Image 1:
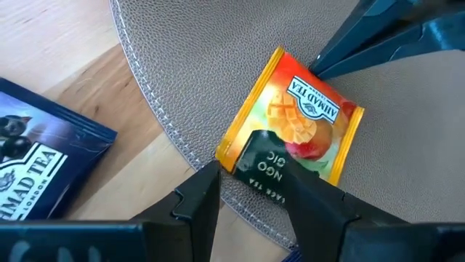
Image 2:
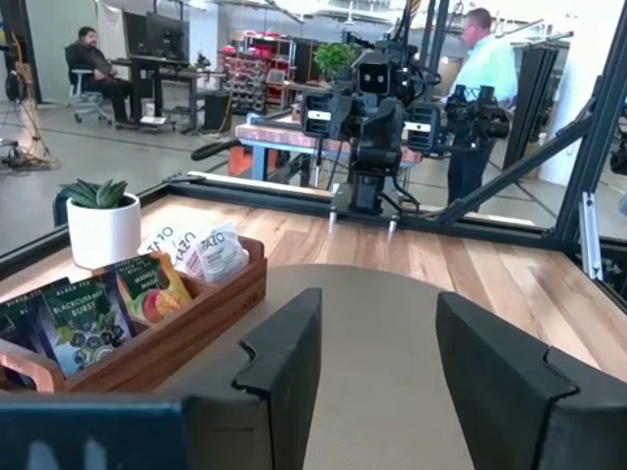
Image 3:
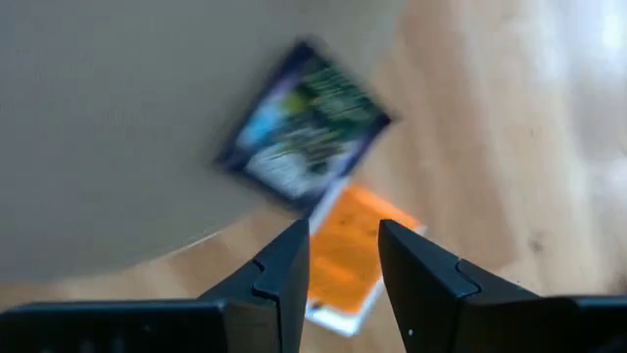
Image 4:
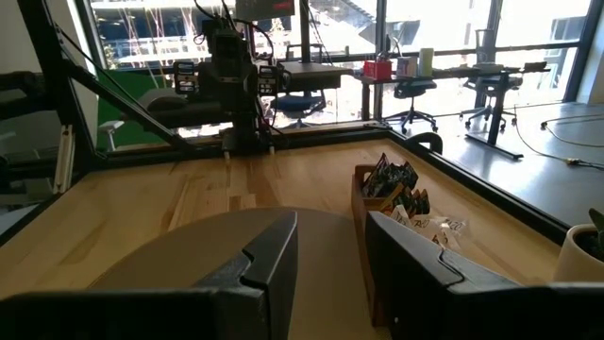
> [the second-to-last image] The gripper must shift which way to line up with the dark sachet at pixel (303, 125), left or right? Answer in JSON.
{"answer": "left"}
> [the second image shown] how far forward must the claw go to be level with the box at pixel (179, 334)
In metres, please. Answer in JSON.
{"answer_m": 0.196}
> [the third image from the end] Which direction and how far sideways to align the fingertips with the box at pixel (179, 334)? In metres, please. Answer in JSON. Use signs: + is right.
{"right_m": -0.148}
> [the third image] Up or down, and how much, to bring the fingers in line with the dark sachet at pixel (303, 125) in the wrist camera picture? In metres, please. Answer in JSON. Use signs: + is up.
{"up_m": 0.024}
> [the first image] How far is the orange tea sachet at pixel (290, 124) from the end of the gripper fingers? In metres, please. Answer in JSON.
{"answer_m": 0.035}
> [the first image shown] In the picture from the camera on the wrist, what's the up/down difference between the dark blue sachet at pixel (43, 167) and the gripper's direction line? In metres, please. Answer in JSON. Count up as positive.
{"up_m": 0.013}
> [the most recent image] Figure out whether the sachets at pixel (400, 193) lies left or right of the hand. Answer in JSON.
{"answer": "right"}
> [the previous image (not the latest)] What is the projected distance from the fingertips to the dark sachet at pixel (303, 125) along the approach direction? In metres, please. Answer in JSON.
{"answer_m": 0.064}
